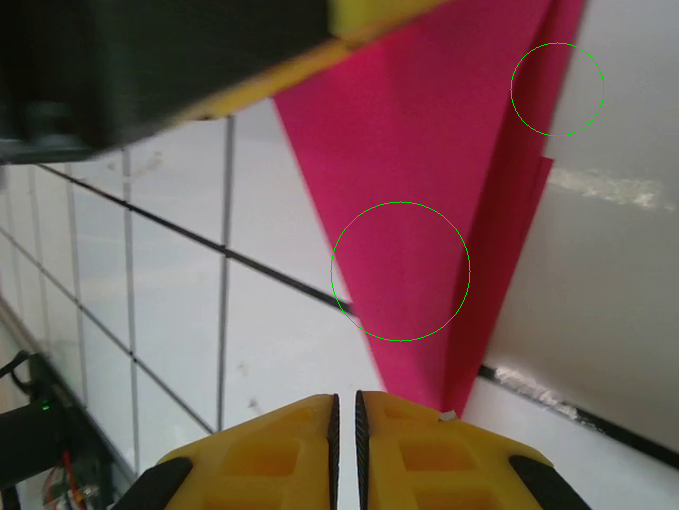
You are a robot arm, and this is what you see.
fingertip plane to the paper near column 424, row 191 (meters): 0.041
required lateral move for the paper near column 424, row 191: right
